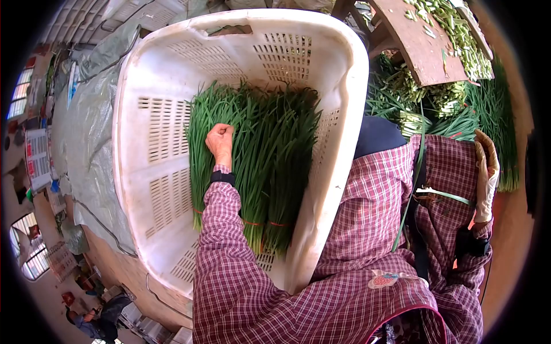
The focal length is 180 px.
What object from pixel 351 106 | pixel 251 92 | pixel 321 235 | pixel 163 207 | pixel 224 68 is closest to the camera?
pixel 351 106

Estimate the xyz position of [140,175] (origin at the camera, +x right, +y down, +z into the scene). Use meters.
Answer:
(-0.337, 0.005, 0.365)

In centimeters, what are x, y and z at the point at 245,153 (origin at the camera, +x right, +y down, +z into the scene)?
(-7.7, -6.2, 53.5)

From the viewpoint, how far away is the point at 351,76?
187 mm

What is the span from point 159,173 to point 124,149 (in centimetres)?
15.3

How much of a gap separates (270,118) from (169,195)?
40.4cm

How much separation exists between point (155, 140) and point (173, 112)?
10.2cm

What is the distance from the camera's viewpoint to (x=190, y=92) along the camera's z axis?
47.7cm

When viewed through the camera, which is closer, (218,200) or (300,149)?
(218,200)

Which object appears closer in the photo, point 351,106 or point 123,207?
point 351,106

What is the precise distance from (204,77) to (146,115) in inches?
9.77

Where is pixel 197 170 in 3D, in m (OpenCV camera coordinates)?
(-0.244, -0.012, 0.555)

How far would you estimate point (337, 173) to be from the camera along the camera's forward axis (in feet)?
0.726

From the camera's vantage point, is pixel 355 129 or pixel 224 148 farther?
pixel 224 148

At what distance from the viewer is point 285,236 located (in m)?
0.557

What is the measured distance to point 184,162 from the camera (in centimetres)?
56.6

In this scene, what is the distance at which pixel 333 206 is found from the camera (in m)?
0.236

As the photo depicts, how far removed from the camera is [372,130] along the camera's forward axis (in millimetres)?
198

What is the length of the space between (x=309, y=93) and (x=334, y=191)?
0.392 m

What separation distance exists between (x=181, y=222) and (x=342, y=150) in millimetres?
605

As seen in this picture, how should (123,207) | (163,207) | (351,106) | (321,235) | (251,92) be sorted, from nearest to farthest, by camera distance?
1. (351,106)
2. (321,235)
3. (123,207)
4. (163,207)
5. (251,92)

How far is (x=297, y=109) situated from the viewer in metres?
0.496

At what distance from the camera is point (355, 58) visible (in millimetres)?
178
